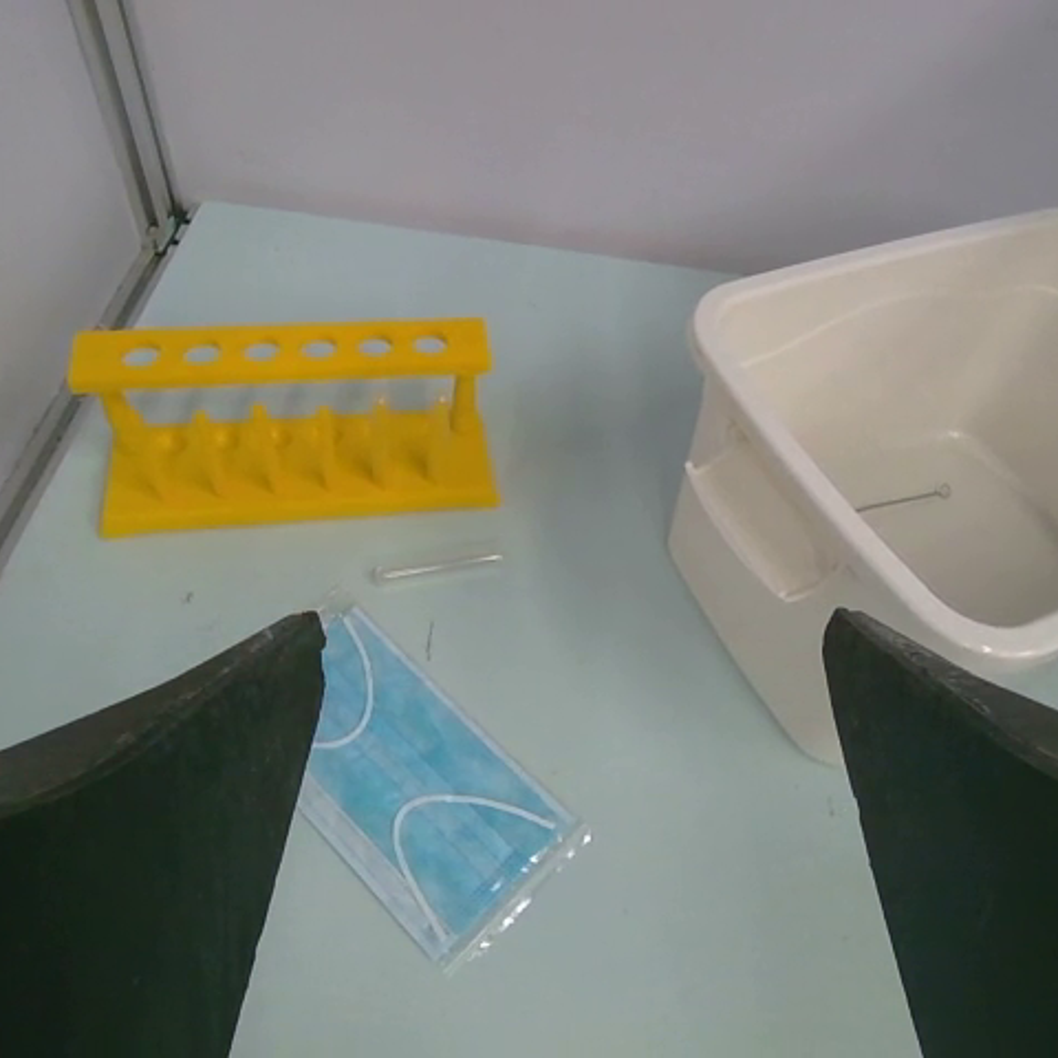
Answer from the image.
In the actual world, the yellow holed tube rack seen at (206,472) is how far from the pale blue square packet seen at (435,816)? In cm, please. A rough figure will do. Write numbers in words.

twenty-five centimetres

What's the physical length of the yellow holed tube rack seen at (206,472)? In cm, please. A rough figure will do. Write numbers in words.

twenty-two centimetres

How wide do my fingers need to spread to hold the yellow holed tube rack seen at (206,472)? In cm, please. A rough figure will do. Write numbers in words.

eleven centimetres

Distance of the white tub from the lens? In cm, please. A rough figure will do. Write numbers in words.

fifty-nine centimetres

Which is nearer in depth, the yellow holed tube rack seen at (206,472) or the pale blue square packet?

the pale blue square packet

